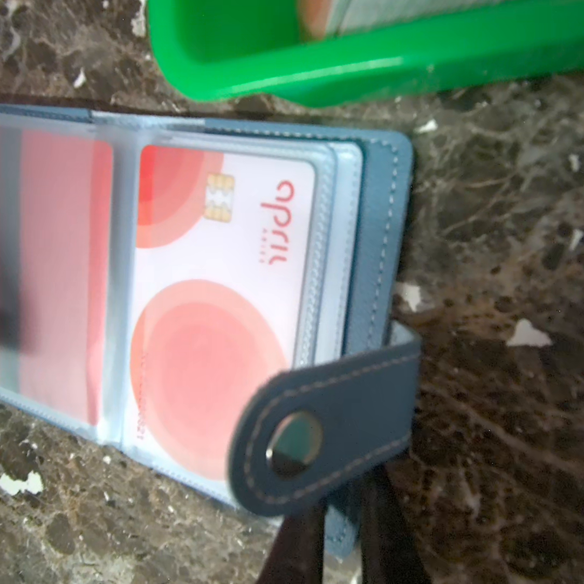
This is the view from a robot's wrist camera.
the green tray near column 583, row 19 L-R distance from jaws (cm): right 2.7
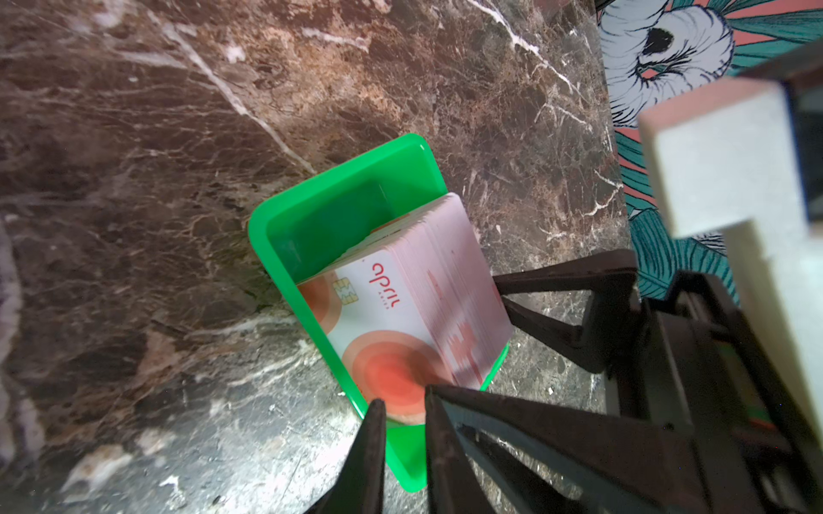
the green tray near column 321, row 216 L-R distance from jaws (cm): left 4.2
